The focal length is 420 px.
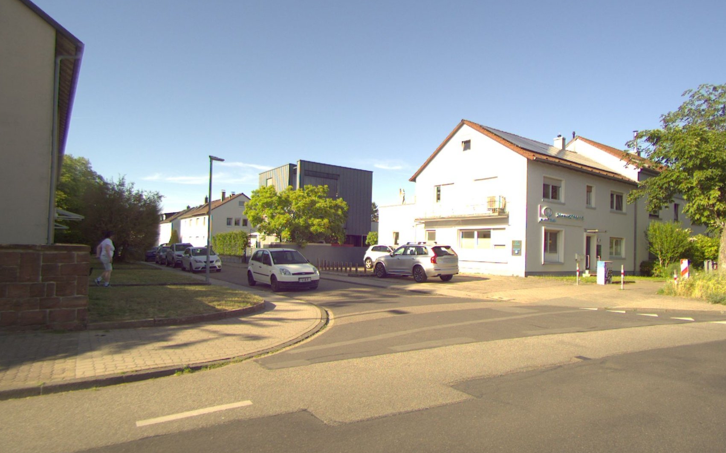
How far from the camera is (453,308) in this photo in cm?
1080

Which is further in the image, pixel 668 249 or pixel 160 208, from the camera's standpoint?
pixel 668 249

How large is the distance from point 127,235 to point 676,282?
2600 cm

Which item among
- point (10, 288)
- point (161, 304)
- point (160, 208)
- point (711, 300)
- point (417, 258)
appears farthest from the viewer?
point (160, 208)

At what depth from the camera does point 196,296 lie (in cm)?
934

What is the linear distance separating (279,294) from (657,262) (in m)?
28.8

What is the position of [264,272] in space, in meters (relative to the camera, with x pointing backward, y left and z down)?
(-15.11, 3.61, 1.60)

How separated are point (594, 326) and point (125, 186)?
79.6 feet

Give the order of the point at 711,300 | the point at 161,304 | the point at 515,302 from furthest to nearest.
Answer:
1. the point at 711,300
2. the point at 515,302
3. the point at 161,304

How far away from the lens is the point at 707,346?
6855 mm

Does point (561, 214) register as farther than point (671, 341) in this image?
Yes

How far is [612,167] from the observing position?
102 ft

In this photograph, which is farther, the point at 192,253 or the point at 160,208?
the point at 160,208

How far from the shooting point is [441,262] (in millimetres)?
19228

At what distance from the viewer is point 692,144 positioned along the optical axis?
58.9 feet

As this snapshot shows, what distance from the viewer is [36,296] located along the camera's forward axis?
633 cm

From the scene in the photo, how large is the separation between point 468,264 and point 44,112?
2107cm

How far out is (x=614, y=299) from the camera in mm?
13762

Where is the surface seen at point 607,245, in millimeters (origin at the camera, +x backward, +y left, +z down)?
(-28203, -16133, 1228)

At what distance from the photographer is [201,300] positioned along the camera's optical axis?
8.90m

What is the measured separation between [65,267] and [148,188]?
20721mm

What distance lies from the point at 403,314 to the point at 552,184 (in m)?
19.5

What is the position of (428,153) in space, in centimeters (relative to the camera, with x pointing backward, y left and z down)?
(-2798, -429, -460)
